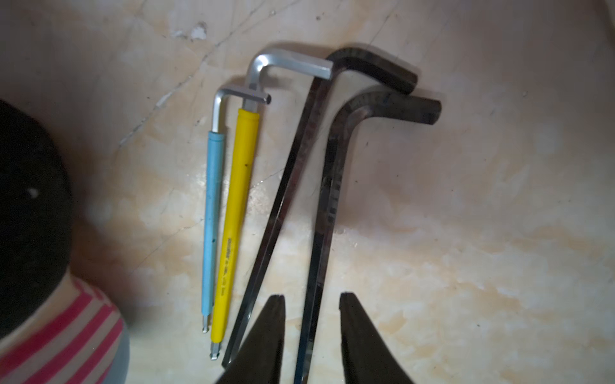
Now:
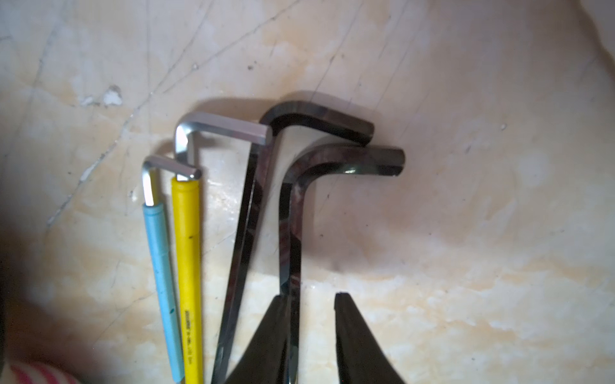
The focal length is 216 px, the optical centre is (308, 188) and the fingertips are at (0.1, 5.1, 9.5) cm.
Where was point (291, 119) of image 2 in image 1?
[349, 63]
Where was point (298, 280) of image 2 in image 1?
[333, 220]
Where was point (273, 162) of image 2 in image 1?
[324, 106]
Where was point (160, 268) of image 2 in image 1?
[212, 194]
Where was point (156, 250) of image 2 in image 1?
[212, 176]
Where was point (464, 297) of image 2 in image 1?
[476, 258]
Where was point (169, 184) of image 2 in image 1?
[235, 114]
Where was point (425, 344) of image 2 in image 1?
[435, 304]
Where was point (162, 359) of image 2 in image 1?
[193, 293]
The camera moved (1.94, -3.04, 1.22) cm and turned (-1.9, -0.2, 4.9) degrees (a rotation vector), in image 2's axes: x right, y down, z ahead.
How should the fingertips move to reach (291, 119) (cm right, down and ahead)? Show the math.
Same point in image 1: (349, 63)
Lens distortion: small
With the camera's turn undone = (349, 63) rotated by (1.9, 0.2, -4.9) degrees = (339, 50)
Shift in y = 50 - 119 = -69 px
Pixels from centre = 50 - 188 = -138 px
Depth = (focal length · move down - pixels from centre · move ahead) / shift = (216 · (-3.04) - (-138) · 1.22) / (-69) = (-656.64 - (-168.36)) / (-69) = -488.28 / (-69) = 7.1 cm
Right of the camera ≈ -0.5 cm
Down from the camera ≈ -2.1 cm
From the fingertips = (right, down, depth) - fingertips = (-0.5, -2.1, 7.1) - (0.1, 5.1, 9.5) = (-0.6, -7.2, -2.4) cm
Would closing now pinch that exact spot? no
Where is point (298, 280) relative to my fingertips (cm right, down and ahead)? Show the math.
Same point in image 1: (333, 220)
Lens distortion: small
With the camera's turn undone = (333, 220) rotated by (1.9, 0.2, -4.9) degrees = (336, 210)
Shift in y = 210 - 280 = -70 px
Pixels from centre = 210 - 188 = 22 px
Depth = (focal length · move down - pixels from centre · move ahead) / shift = (216 · (-3.04) - 22 · 1.22) / (-70) = (-656.64 - 26.84) / (-70) = -683.48 / (-70) = 9.8 cm
Right of the camera ≈ -0.5 cm
Down from the camera ≈ 3.9 cm
From the fingertips = (right, down, depth) - fingertips = (-0.5, 3.9, 9.8) - (0.1, 5.1, 9.5) = (-0.6, -1.2, 0.3) cm
Would closing now pinch that exact spot? maybe
